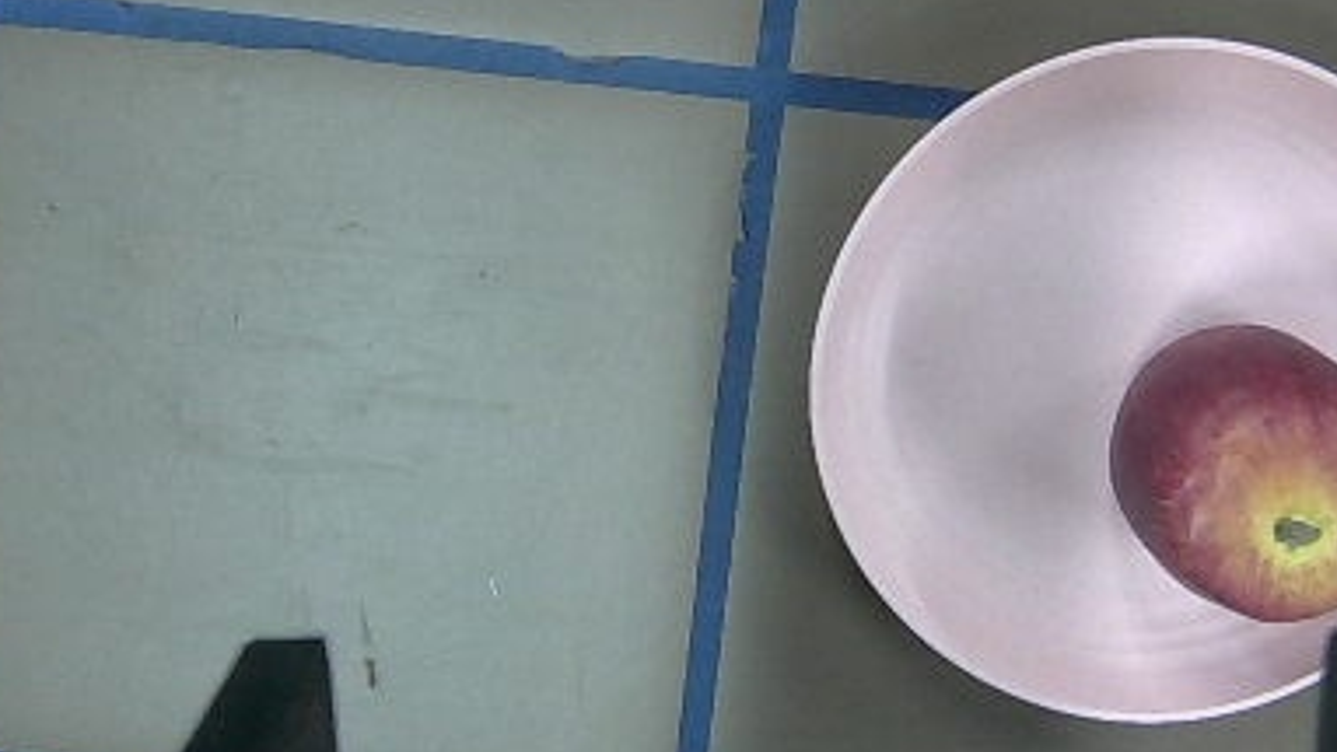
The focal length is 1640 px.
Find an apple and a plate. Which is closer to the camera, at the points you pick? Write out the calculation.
Apple: at (1261, 470), depth: about 41.7 cm
Plate: at (995, 320), depth: about 48.0 cm
Comparison: 41.7 < 48.0
Closer to the camera: apple
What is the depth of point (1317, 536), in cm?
41.9
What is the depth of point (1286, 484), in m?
0.417
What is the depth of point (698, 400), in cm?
48.9
